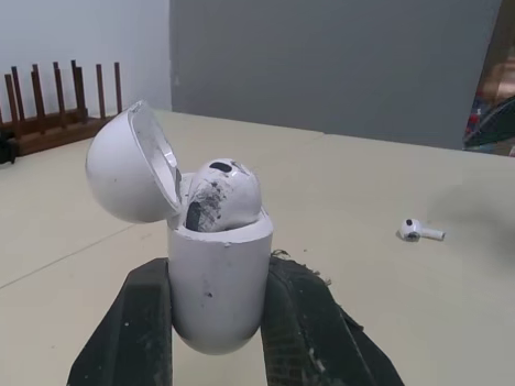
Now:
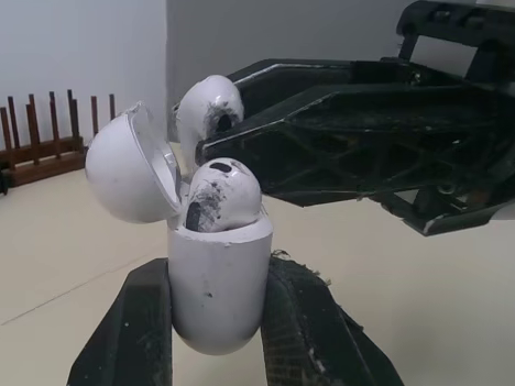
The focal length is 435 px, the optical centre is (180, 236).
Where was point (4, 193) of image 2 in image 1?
[12, 161]
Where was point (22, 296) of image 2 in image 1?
[36, 257]
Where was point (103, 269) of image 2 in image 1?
[117, 232]
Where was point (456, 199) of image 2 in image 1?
moved
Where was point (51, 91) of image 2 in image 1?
[54, 62]
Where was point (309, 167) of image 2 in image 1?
moved
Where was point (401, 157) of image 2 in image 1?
moved
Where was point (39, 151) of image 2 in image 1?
[44, 122]
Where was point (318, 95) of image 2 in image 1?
moved
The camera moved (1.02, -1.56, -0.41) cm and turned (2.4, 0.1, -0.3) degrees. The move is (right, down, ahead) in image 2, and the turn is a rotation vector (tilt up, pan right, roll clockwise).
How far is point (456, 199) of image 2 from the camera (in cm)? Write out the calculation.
Same point in image 1: it moved, so can't triangulate
Estimated depth ≈ 12.5 cm
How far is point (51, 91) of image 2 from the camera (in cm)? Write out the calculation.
Same point in image 1: (54, 62)
Lens distortion: small
With the camera's turn undone = (54, 62) rotated by (-2.4, -0.1, 0.3) degrees = (56, 82)
Parallax in y = 82 − 91 = -9 px, too small to triangulate
Estimated depth ≈ 69.7 cm
